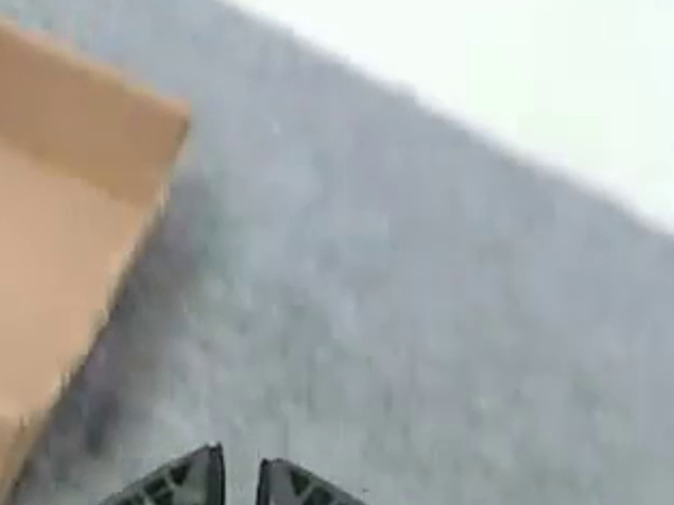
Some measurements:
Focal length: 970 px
Range to pixel (185, 263)? In mm, please. Number only. 361
Find the real distance, not the image one, between pixel (666, 188) and pixel (138, 140). In mm, please. Number only. 321
what is distance of pixel (340, 415) to the camera
In mm, please. Number only. 339
Is pixel (138, 140) less than 140 mm out from the lens? Write 1 for yes and 0 for no. 0
need distance pixel (340, 415) to pixel (232, 497)
In mm, please. Number only. 54
Please tell me the depth of pixel (232, 497) as seen from the camera. In mm, please. Number only. 302
